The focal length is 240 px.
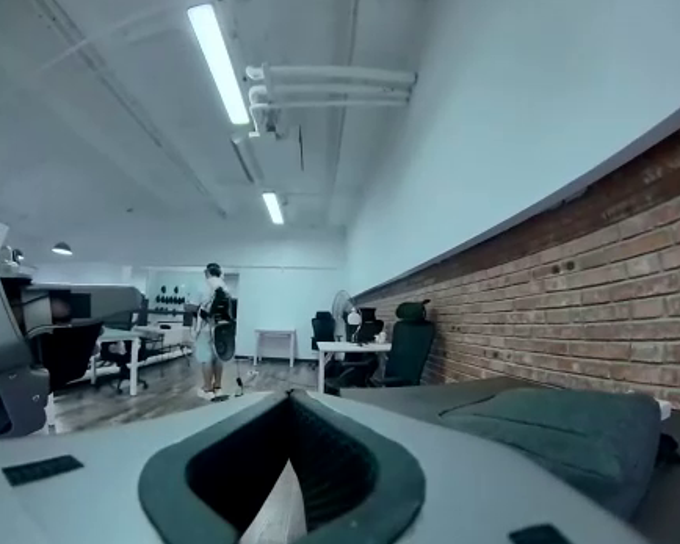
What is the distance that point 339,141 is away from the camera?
104.05 inches

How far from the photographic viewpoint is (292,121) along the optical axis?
2.38 meters

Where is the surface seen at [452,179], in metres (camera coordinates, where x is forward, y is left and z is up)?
(1.301, -0.657, 0.524)

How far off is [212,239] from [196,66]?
11.151 feet

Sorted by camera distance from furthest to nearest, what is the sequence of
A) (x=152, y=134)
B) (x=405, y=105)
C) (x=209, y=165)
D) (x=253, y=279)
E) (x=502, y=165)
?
(x=253, y=279) → (x=209, y=165) → (x=152, y=134) → (x=405, y=105) → (x=502, y=165)

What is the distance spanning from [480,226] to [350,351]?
152.7cm

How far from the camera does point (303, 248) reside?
4816 millimetres

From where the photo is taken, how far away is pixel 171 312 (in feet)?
13.03

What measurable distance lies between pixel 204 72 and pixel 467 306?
2989mm

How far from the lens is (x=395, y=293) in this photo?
2.62m

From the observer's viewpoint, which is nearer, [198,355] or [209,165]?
[198,355]

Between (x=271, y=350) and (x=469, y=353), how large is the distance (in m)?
3.84

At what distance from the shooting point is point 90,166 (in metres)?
2.29

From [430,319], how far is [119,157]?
4.43 m

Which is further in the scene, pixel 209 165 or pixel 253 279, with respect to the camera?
pixel 253 279

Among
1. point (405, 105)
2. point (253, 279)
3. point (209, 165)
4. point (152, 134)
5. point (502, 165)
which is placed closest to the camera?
point (502, 165)

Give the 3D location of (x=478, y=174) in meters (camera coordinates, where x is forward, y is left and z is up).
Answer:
(1.064, -0.683, 0.461)

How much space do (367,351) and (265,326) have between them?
2.83 m

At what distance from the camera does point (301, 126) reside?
8.142 feet

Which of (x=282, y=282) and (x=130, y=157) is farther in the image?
(x=282, y=282)

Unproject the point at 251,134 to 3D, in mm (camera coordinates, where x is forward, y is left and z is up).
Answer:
(2022, 821, 1371)

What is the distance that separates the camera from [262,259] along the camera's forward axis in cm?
460.2

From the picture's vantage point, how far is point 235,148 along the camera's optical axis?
7.247ft
